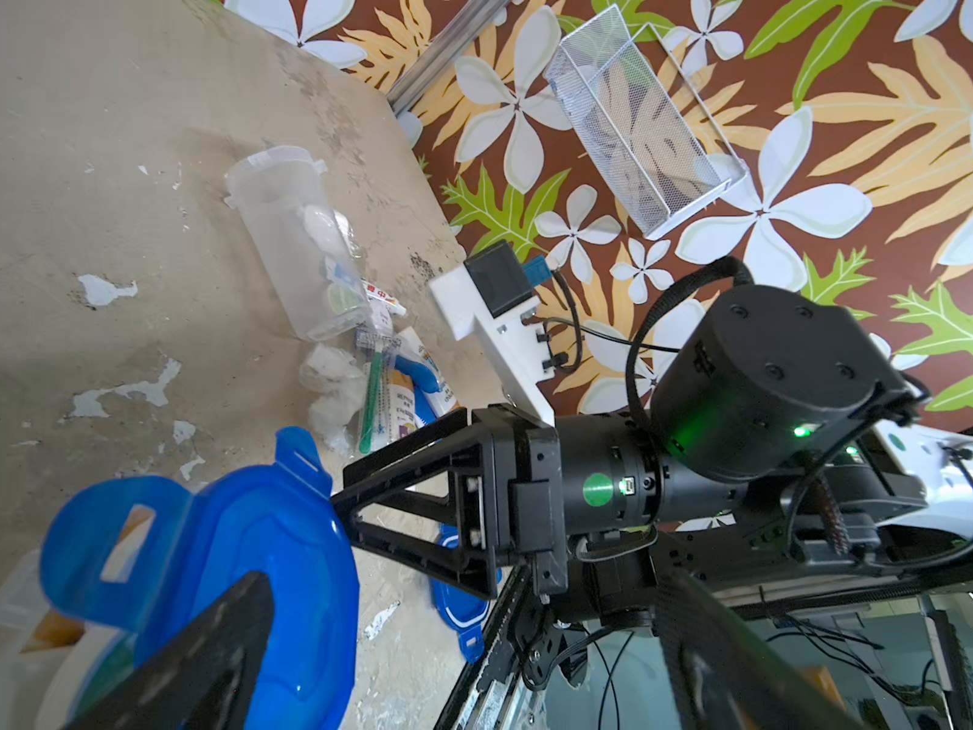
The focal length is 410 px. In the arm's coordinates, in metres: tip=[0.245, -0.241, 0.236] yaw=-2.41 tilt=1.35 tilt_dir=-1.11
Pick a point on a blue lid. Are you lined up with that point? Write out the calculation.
Blue lid: pixel (261, 518)
Spot straight below the gripper: (289, 642)
Offset right in the image: about -0.022 m
Offset up in the image: about 0.029 m
Image right, in the arm's axes = (cos(yaw), sin(yaw)) = (cos(-2.41), sin(-2.41)) = (-0.744, -0.668)
Image up, in the arm's axes = (-sin(yaw), cos(yaw)) = (0.668, -0.744)
Move = offset right * image right + offset up * image up = -0.022 * (-0.744, -0.668) + 0.029 * (0.668, -0.744) = (0.036, -0.007) m
Goal = tip + move = (0.245, -0.241) + (0.036, -0.007) = (0.281, -0.248) m
Distance to move = sqrt(0.036^2 + (-0.007)^2) = 0.037 m
Lined up (within 0.02 m)? 0.037 >= 0.02, so no
